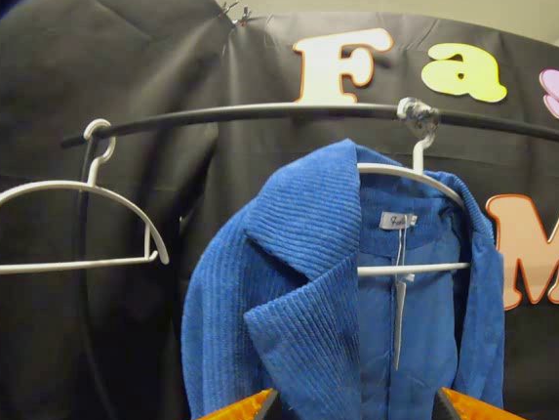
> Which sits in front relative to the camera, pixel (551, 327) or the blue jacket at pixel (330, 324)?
the blue jacket at pixel (330, 324)
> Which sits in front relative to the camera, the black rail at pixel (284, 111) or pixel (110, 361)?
the black rail at pixel (284, 111)
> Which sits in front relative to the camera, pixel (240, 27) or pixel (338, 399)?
pixel (338, 399)
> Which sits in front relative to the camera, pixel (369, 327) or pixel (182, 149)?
pixel (369, 327)
